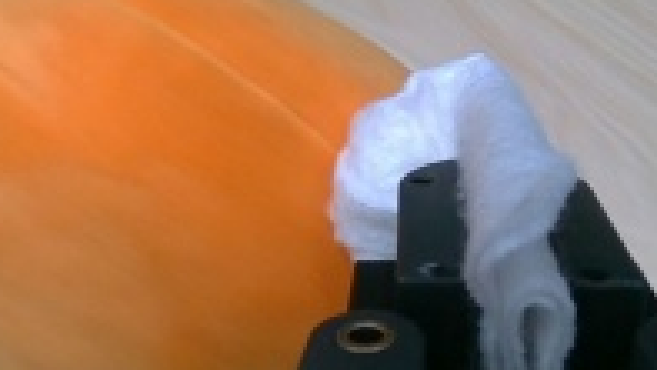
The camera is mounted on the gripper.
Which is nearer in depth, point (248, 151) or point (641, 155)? Point (248, 151) is nearer the lens.
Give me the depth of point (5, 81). About 0.126 m.
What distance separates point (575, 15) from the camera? 0.284 m, roughly.
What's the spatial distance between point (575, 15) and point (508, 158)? My estimate is 0.222 m.
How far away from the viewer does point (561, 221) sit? Point (561, 221) sits about 0.084 m away.
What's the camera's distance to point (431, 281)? Somewhere near 0.074 m.
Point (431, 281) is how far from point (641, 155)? Just about 0.195 m.
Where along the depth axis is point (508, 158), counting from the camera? It's roughly 0.088 m from the lens.
